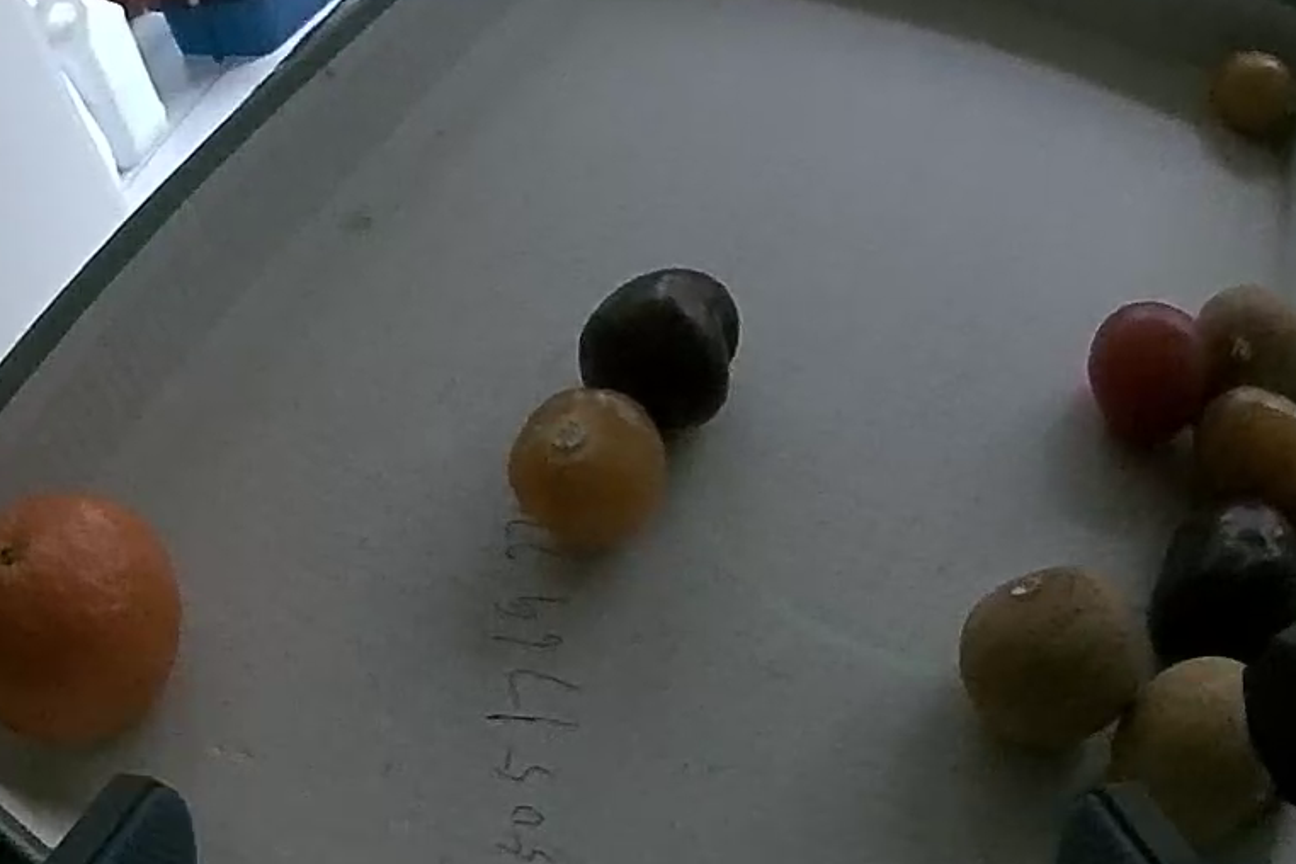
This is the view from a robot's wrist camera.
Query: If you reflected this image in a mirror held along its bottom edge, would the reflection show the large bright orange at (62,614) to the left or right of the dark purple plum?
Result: Left
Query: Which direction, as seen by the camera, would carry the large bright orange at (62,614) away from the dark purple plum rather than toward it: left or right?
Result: Left
